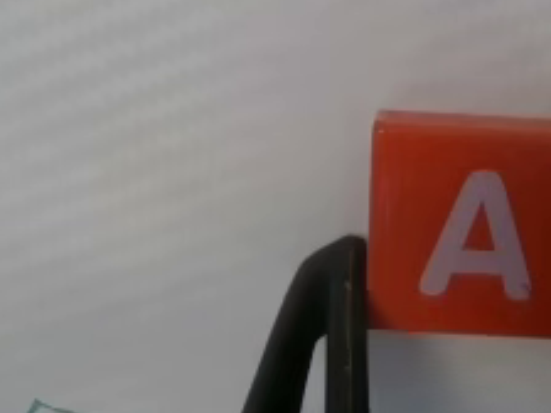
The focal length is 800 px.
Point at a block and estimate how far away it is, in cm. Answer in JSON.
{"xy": [483, 178], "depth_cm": 10.1}
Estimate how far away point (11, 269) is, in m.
0.12
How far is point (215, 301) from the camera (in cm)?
12.1
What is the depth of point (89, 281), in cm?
12.0
